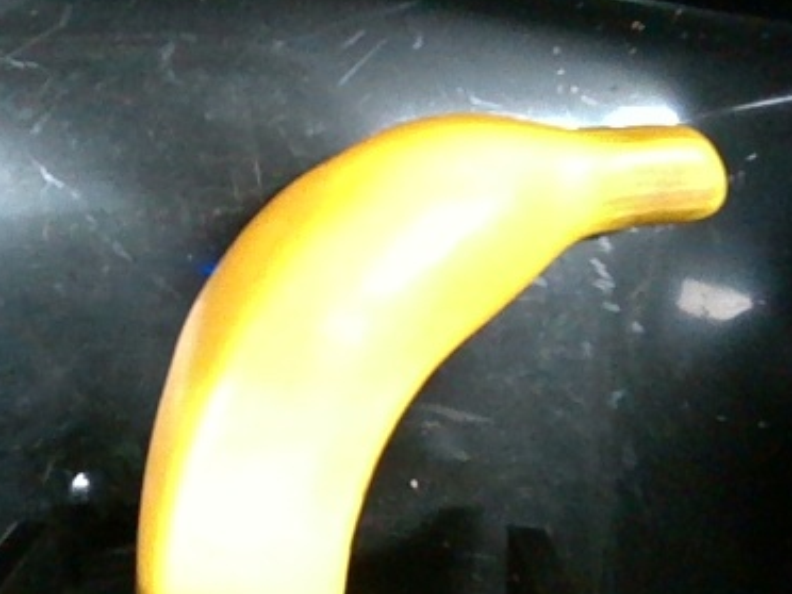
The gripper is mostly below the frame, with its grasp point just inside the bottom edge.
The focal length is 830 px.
relative position of the banana located at (373, 267) wrt fingertips in gripper coords
(Unit: inches)
=> Right 0.6 in, then up 2.6 in, then back 1.3 in
